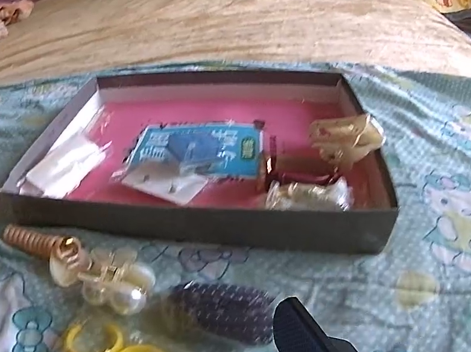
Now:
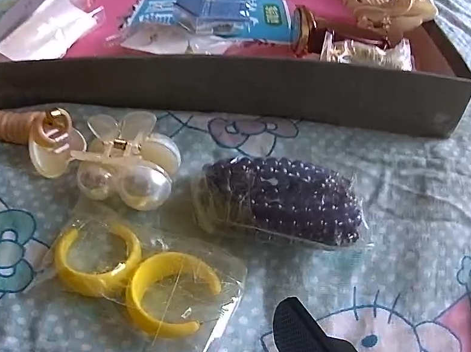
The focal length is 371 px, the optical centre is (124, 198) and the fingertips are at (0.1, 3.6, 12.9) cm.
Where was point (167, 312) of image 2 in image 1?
out of view
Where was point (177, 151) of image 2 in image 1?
[153, 274]
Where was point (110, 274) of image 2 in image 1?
out of view
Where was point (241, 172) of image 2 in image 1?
[191, 294]
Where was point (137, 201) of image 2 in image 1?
[121, 309]
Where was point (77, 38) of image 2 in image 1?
[89, 171]
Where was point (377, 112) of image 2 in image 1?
[315, 239]
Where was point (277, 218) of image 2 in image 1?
[215, 326]
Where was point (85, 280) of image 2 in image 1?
out of view
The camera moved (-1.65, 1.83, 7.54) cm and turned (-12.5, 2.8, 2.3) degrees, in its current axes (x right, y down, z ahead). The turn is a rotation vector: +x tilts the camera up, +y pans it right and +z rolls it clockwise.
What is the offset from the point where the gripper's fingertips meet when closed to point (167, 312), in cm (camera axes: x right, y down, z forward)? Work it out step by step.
Match in image 1: out of view, so can't triangulate
Depth ≈ 13.6 cm
Right of the camera ≈ 1.6 cm
Down from the camera ≈ 4.4 cm
From the fingertips = (right, down, depth) − fingertips = (1.6, 4.4, 13.6) − (0.1, 3.6, 12.9) = (1.5, 0.8, 0.7) cm
If I closed now, would that point be between the fingertips? yes
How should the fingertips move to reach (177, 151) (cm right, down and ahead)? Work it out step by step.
Match in image 1: (153, 274)
Lens distortion: small
Corrected for the turn = (153, 274) rotated by (12.5, -2.8, -2.3) degrees = (136, 191)
Parallax in x = 136 − 177 = -41 px
Pixels from centre = 136 − 124 = 12 px
Depth = (focal length × move right − pixels from centre × move ahead) / parallax = (371 × (-1.65) − 12 × 7.54) / (-41) = (-612.15 − 90.48) / (-41) = -702.63 / (-41) = 17.1 cm
Right of the camera = (x − centre x) × depth / focal length = (177 − 124) × 17.1 / 371 = 2.4 cm
Down from the camera = (y − centre y) × depth / focal length = (151 − 198) × 17.1 / 371 = -2.2 cm
From the fingertips = (right, down, depth) − fingertips = (2.4, -2.2, 17.1) − (0.1, 3.6, 12.9) = (2.3, -5.8, 4.2) cm
If I closed now, would that point be between the fingertips? no
